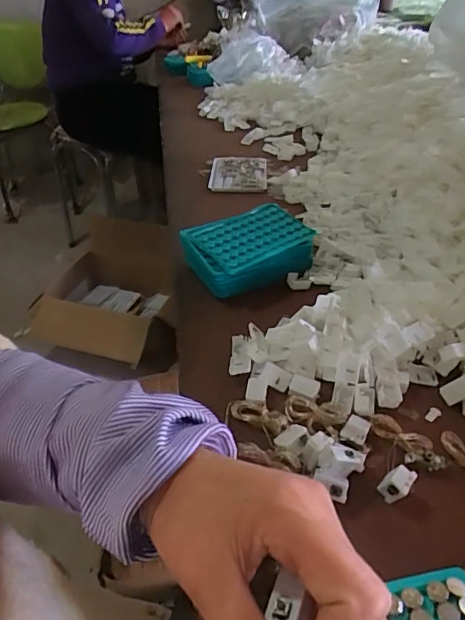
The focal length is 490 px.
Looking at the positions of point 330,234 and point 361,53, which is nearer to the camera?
point 330,234

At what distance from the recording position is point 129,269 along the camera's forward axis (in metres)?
1.767

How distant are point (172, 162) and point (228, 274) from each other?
1.484ft

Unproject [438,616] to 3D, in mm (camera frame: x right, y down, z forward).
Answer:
(114, 169, 269)

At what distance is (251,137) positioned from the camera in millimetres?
1011

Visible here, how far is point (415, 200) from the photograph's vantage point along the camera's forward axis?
67.4cm

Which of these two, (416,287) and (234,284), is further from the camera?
(234,284)

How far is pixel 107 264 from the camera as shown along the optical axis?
184.1 cm

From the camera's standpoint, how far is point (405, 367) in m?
0.461

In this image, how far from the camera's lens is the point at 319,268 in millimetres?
601

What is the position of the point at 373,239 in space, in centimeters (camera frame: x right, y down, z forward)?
(18.6, -9.3, 64.1)

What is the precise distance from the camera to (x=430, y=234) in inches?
23.91

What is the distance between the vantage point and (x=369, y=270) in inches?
21.27

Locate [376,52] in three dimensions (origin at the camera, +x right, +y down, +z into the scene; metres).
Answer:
(0.462, -0.827, 1.563)

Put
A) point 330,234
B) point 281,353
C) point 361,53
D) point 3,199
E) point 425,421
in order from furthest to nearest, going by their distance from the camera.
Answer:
point 3,199, point 361,53, point 330,234, point 281,353, point 425,421

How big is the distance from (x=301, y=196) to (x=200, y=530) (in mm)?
641

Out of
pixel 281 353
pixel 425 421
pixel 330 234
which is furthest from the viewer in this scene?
pixel 330 234

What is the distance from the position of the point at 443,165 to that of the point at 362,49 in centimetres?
108.7

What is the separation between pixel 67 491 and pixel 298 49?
5.282ft

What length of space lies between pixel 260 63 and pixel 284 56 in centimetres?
22.8

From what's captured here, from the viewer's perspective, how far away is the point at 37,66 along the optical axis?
1787 millimetres

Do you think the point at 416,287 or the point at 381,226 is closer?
the point at 416,287

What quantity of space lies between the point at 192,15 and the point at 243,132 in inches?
56.62
